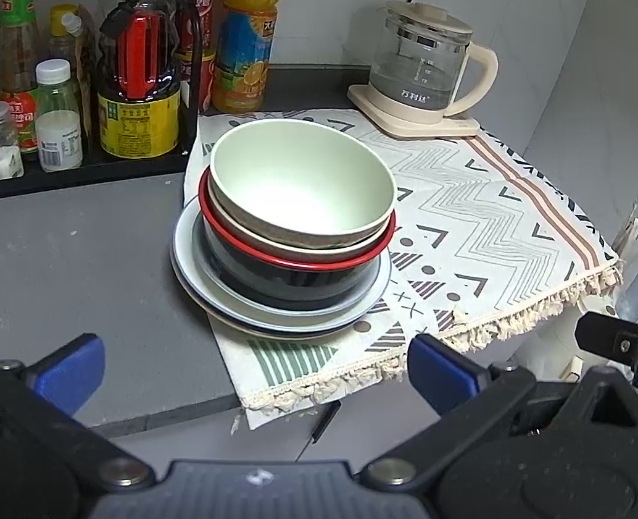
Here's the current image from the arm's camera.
What distance is there between the bare grey countertop seen at (18, 274) and pixel (574, 462) in cm?

46.6 centimeters.

How far into the scene is the fringed hem seen at (498, 325), counting from the camera in cm?

51.3 centimeters.

Tell me: the cream bowl seen at (250, 222) or the tall orange juice bottle seen at (249, 20), which is nearer the camera?

The cream bowl.

Give me the direct distance from the fringed hem seen at (498, 325) to the pale green bowl seen at (302, 181). [cm]

28.8 centimeters.

ok so the bare grey countertop seen at (18, 274) and pixel (421, 39), which one is further away from the camera in this shot

Pixel (421, 39).

Looking at this photo, what's the depth of the red-rimmed black bowl seen at (295, 277) in cm?

34.7 centimeters.

Which would the camera see as farther away: pixel (527, 251) or pixel (57, 25)?

Pixel (527, 251).

How far is pixel (311, 17) beyond pixel (564, 270) as seen from the camera in cm?

11.9 centimeters.

